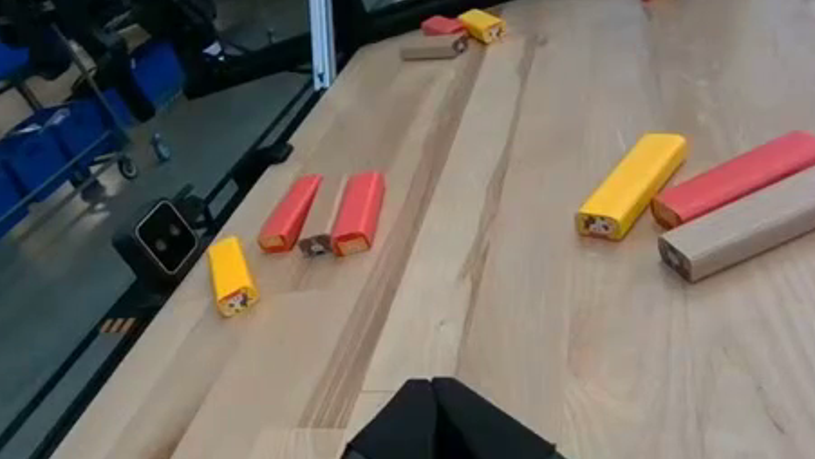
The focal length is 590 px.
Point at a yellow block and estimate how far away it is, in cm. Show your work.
Location: (606, 215)
Edges: (613, 171), (649, 199)
Size in the image = √((649 − 613)² + (199 − 171)²) = 46 px
Physical size ≈ 2.3 cm
Depth = focal length × physical size / size in the image = 590 × 2.3 / 46 = 29.5 cm
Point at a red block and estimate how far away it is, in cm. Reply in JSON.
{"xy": [799, 150], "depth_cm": 26.4}
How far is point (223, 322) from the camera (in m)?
0.360
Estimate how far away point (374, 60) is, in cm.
64.7
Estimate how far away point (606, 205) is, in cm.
28.6
